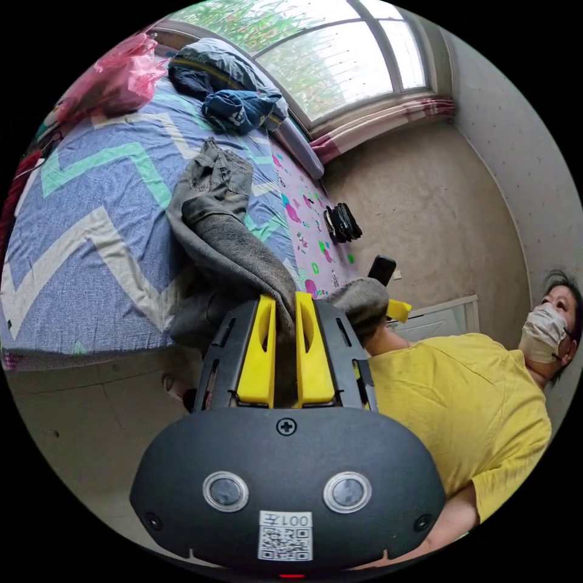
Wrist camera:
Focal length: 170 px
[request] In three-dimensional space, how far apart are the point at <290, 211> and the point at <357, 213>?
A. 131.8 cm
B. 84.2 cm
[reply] A.
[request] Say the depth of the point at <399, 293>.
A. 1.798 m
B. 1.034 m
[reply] A.
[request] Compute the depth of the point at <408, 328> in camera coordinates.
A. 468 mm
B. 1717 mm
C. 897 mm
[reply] B.
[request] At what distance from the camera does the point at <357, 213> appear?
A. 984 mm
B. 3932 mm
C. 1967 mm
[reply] C.
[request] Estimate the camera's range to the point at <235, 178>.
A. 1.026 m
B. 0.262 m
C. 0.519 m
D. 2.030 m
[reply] C.
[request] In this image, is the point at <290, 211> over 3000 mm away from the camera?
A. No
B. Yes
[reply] A.
